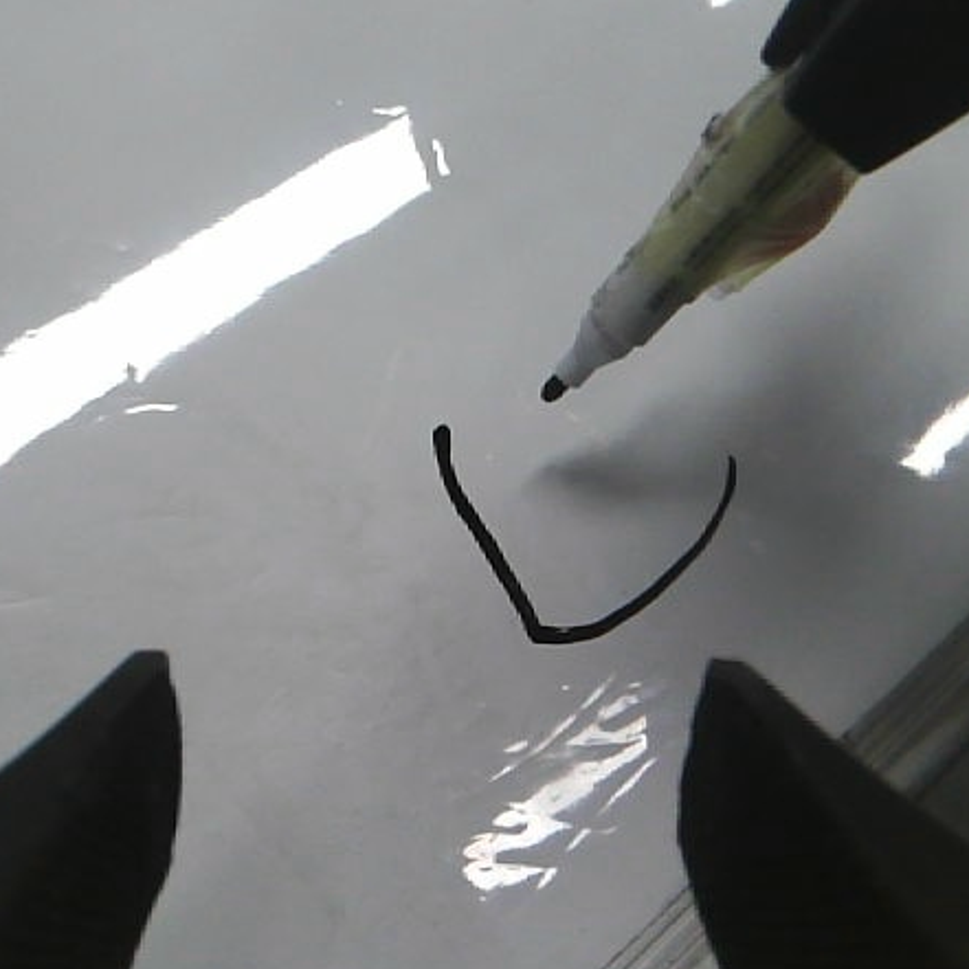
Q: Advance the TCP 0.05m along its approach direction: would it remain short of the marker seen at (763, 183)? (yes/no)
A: Yes.
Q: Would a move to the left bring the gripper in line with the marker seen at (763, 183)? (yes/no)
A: No.
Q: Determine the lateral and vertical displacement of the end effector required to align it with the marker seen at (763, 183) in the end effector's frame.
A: 0.059m right and 0.045m up.
